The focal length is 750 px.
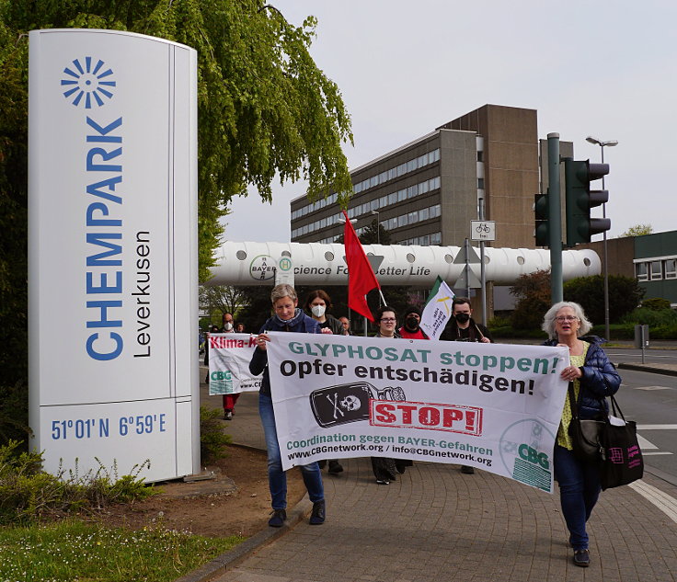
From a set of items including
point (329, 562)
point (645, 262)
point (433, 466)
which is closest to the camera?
point (329, 562)

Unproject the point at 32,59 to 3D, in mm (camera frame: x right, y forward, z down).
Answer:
(-2722, 6691, -2063)

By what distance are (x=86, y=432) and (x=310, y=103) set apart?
755 centimetres

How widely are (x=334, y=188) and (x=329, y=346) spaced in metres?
7.57

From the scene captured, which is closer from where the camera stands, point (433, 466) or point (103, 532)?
point (103, 532)

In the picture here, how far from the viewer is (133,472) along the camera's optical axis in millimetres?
6711

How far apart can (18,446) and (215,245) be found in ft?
73.2

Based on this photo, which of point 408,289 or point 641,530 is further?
point 408,289

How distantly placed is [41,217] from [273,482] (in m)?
3.05

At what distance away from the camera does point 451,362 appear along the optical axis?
565 centimetres

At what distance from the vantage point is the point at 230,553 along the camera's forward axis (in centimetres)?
495

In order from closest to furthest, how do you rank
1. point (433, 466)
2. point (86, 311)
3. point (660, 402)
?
point (86, 311) → point (433, 466) → point (660, 402)

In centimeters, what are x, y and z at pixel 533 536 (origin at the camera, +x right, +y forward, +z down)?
(144, 555, 181)

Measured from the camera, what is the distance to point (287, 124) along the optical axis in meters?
11.2

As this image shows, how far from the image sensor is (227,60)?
10719 mm

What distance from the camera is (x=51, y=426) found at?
6453 mm

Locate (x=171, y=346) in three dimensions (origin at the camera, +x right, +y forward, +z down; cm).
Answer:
(-154, 691, 51)

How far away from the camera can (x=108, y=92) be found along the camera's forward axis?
22.2 feet

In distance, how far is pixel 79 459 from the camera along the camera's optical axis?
6.48 m

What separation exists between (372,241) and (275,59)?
52.9m

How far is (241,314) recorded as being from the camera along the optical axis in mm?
63844

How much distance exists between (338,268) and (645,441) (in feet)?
103

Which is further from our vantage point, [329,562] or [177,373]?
[177,373]
